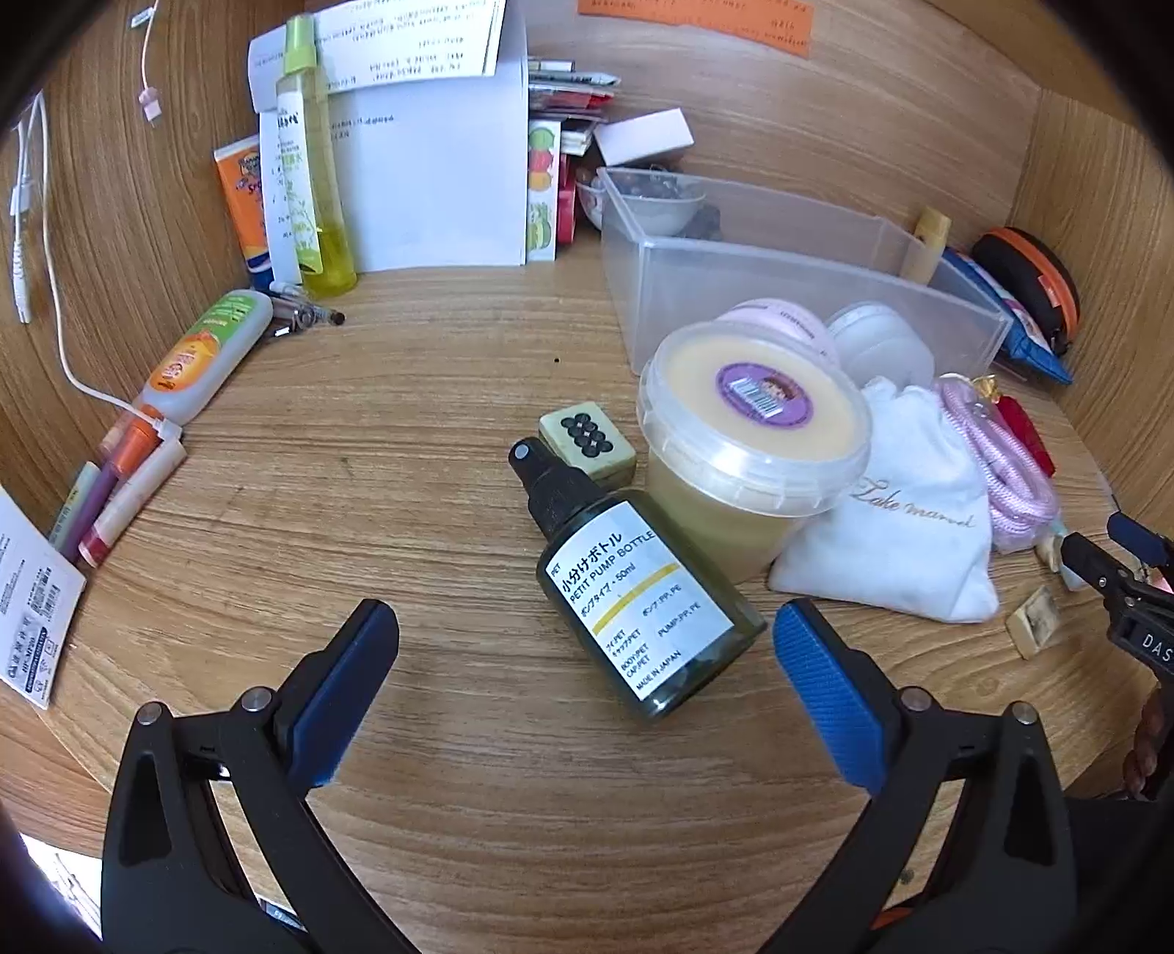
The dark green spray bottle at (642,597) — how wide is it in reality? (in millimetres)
36 mm
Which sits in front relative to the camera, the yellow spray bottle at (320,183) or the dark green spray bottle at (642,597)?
the dark green spray bottle
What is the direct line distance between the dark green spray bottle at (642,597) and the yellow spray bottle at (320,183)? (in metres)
0.308 m
